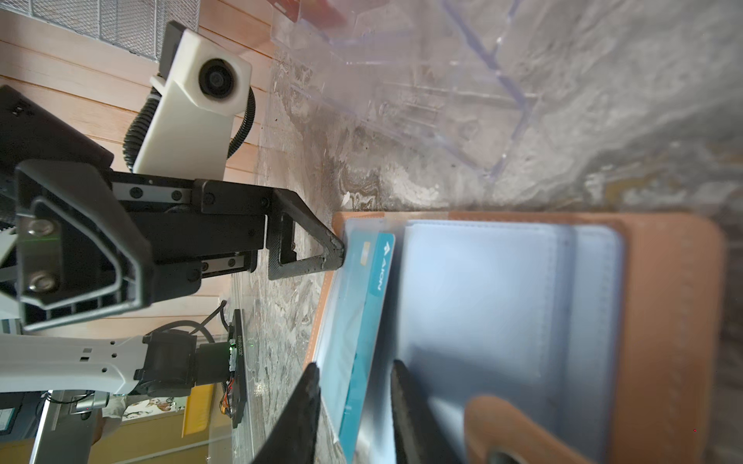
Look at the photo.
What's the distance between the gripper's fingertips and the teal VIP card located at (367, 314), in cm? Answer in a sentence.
The teal VIP card located at (367, 314) is 2.5 centimeters away.

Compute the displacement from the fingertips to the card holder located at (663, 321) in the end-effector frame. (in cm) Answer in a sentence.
Move the gripper 6.1 centimeters right, 4.9 centimeters up and 2.4 centimeters back.

